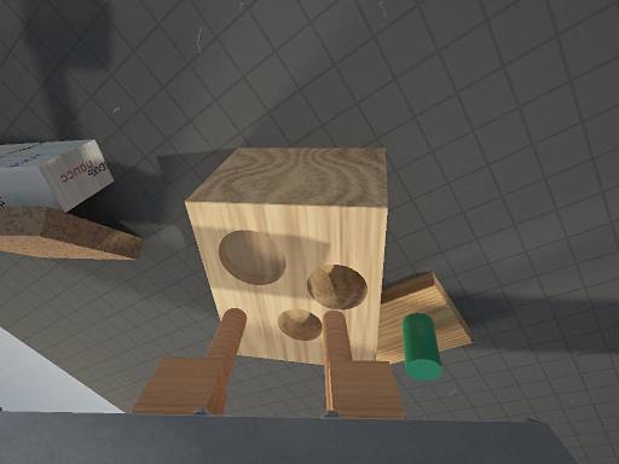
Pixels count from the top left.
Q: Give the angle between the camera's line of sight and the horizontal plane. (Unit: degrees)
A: 55
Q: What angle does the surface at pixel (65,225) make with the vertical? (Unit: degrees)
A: 0
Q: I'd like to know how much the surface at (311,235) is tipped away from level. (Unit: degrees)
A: 0
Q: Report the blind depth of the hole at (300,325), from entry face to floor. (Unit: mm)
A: 14
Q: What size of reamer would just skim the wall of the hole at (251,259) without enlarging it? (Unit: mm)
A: 38
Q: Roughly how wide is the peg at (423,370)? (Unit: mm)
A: 25
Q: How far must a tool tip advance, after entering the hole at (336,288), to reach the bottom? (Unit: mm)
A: 28
